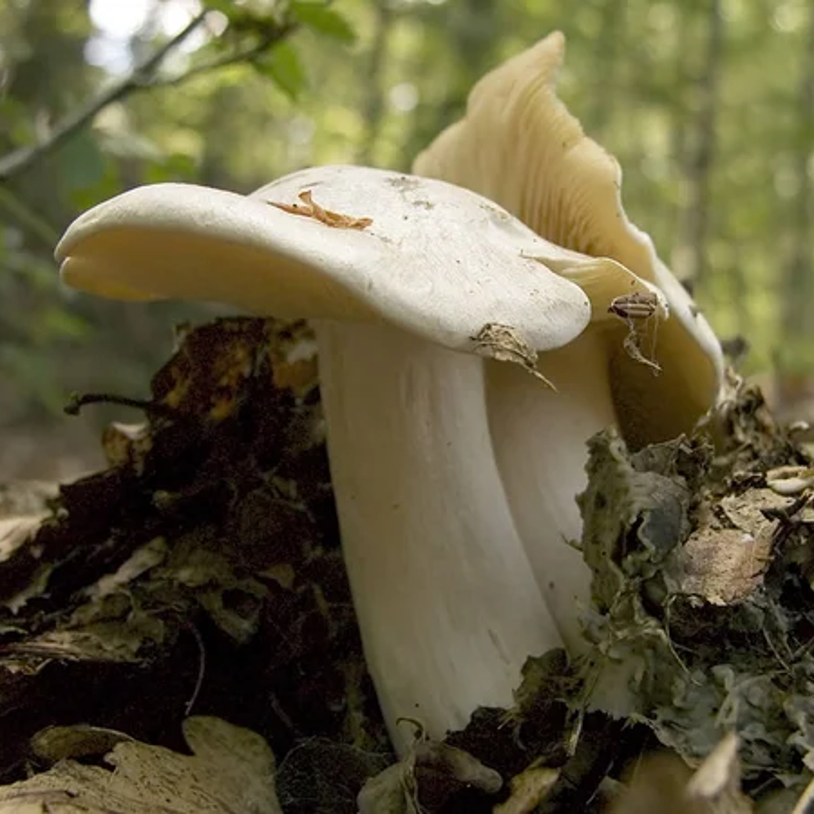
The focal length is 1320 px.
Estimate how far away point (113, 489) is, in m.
0.278
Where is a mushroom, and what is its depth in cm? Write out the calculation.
Position in the image: (447, 366)
Edge pixels: (371, 170), (550, 648)
Size in the image = sqrt((550 - 371)^2 + (648 - 170)^2) = 510 px
True size: about 9.6 cm
Depth = focal length * true size / size in the image = 1320 * 9.6 / 510 = 24.8 cm
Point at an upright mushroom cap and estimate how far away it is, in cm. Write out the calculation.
Position in the image: (339, 254)
Edge pixels: (67, 232), (637, 281)
Size in the image = sqrt((637 - 67)^2 + (281 - 232)^2) = 572 px
True size: about 9.4 cm
Depth = focal length * true size / size in the image = 1320 * 9.4 / 572 = 21.7 cm
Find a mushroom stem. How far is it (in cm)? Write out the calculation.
Position in the image: (427, 527)
Edge pixels: (380, 324), (467, 722)
Size in the image = sqrt((467 - 380)^2 + (722 - 324)^2) = 407 px
True size: about 7.7 cm
Depth = focal length * true size / size in the image = 1320 * 7.7 / 407 = 25.0 cm
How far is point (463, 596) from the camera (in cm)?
24.6
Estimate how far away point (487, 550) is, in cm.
25.0
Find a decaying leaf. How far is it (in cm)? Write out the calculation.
Position in the image: (322, 214)
Edge pixels: (270, 201), (369, 225)
Size in the image = sqrt((369 - 270)^2 + (225 - 201)^2) = 102 px
True size: about 1.7 cm
Depth = focal length * true size / size in the image = 1320 * 1.7 / 102 = 22.0 cm
